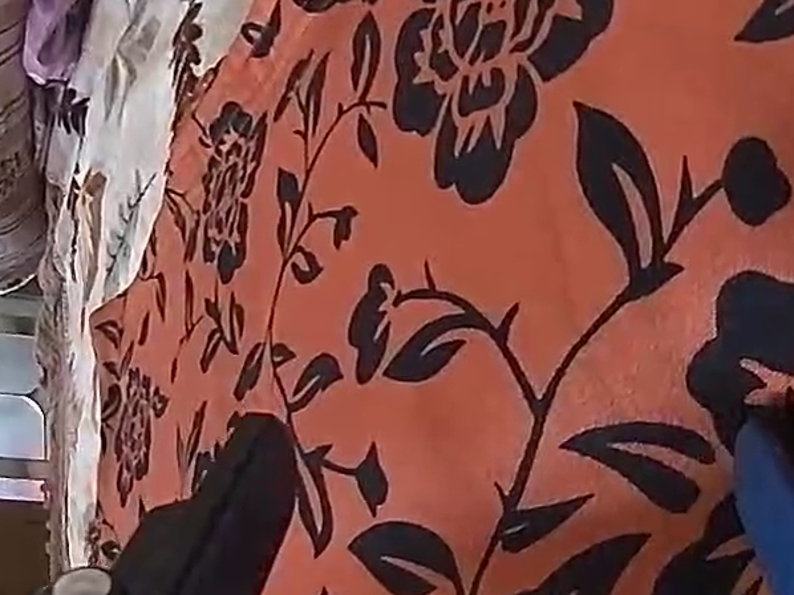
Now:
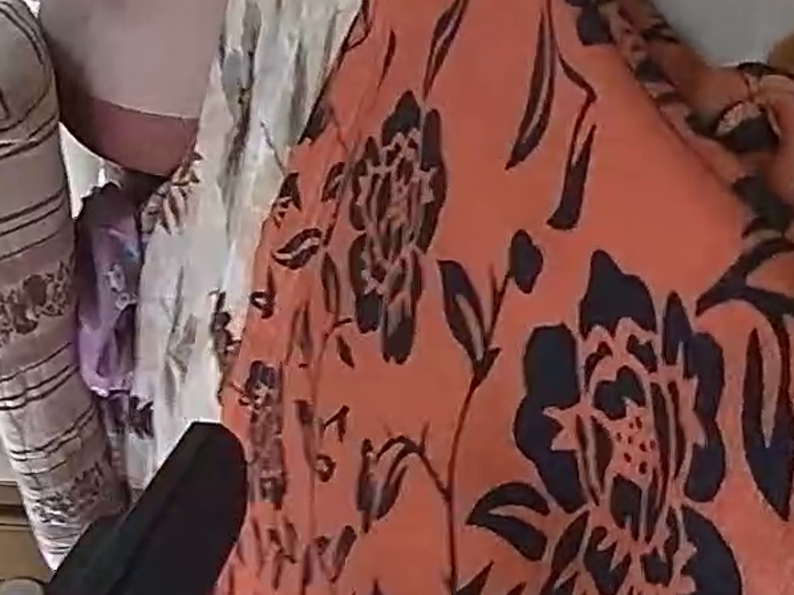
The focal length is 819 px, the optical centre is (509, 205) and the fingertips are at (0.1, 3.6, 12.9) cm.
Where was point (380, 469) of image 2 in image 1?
[405, 317]
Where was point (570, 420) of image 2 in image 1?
[778, 385]
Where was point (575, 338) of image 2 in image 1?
out of view
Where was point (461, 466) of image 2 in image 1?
[574, 380]
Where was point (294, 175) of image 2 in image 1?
out of view
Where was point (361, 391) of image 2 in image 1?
[385, 201]
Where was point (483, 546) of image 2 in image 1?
[585, 476]
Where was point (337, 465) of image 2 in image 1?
[325, 272]
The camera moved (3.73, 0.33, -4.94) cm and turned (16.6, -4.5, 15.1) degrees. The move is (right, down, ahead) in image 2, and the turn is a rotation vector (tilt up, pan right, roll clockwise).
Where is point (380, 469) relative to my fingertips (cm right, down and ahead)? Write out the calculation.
Match in image 1: (405, 317)
Lens distortion: small
Without the rotation = (405, 317) rotated by (-16.6, 4.5, -15.1) degrees = (532, 590)
Shift in x = 532 − 380 = 152 px
Pixels from centre = 532 − 509 = 23 px
Depth = (focal length × move right − pixels from centre × move ahead) / shift = (819 × 3.73 − 23 × (-4.94)) / 152 = (3054.87 − (-113.62)) / 152 = 3168.49 / 152 = 20.8 cm
Right of the camera ≈ -3.4 cm
Down from the camera ≈ 7.0 cm
From the fingertips = (right, down, depth) − fingertips = (-3.4, 7.0, 20.8) − (0.1, 3.6, 12.9) = (-3.5, 3.4, 7.9) cm
Is that point where the fingertips would close? no
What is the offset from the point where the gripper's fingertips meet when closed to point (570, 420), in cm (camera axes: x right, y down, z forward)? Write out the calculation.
Match in image 1: (778, 385)
Lens distortion: significant, but it mostly cancels in the depth
Without the rotation = (778, 385) rotated by (-16.6, 4.5, -15.1) degrees = (960, 566)
Shift in x = 960 − 570 = 390 px
Pixels from centre = 960 − 509 = 451 px
Depth = (focal length × move right − pixels from centre × move ahead) / shift = (819 × 3.73 − 451 × (-4.94)) / 390 = (3054.87 − (-2227.94)) / 390 = 5282.81 / 390 = 13.5 cm
Right of the camera = (x − centre x) × depth / focal length = (570 − 509) × 13.5 / 819 = 1.0 cm
Down from the camera = (y − centre y) × depth / focal length = (420 − 205) × 13.5 / 819 = 3.5 cm
From the fingertips = (right, down, depth) − fingertips = (1.0, 3.5, 13.5) − (0.1, 3.6, 12.9) = (0.9, -0.1, 0.6) cm
Is that point where the fingertips would close? maybe
